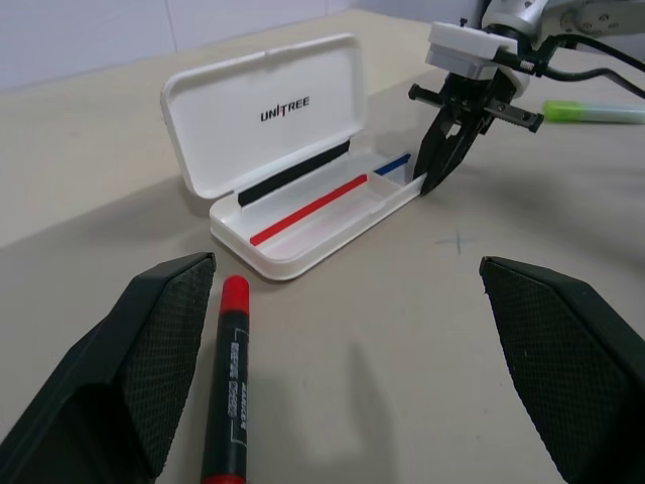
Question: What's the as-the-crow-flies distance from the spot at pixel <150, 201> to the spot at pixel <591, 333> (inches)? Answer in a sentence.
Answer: That's roughly 12.5 in.

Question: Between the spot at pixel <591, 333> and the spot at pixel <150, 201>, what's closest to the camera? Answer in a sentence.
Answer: That would be the spot at pixel <591, 333>.

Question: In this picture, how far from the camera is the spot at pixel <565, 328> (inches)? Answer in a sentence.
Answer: It's 2.7 in away.

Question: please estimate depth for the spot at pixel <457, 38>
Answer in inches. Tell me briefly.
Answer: Depth: 10.7 in.

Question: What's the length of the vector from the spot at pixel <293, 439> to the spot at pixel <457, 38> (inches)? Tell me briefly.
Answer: About 10.7 in, straight-line.

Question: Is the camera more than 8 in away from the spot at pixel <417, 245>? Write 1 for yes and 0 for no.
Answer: 1

